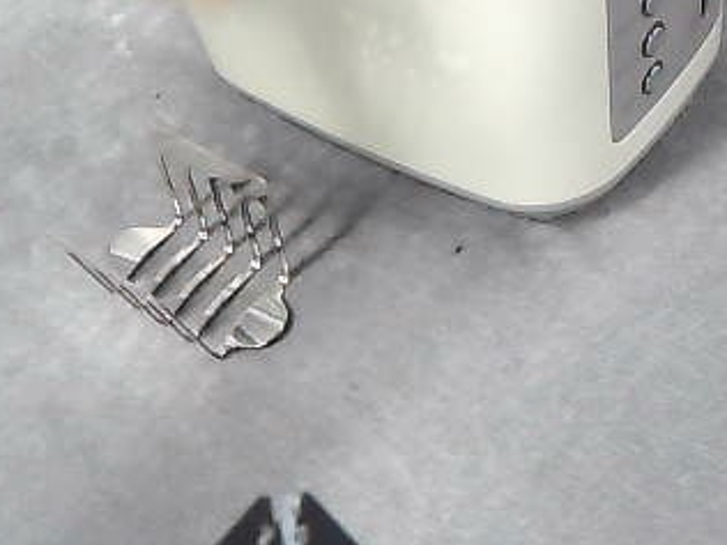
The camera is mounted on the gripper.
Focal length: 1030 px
Q1. If I'm looking through this camera, how far away is the spot at pixel x=661, y=86?
A1. 17.6 inches

Q2. In this image, which is closer: the spot at pixel x=527, y=458 or the spot at pixel x=705, y=116?
A2. The spot at pixel x=527, y=458

Q3. dist the spot at pixel x=661, y=86 to the spot at pixel x=194, y=189?
A3. 9.2 inches

Q4. Depth to the spot at pixel x=194, y=189, please.
A4. 21.4 inches

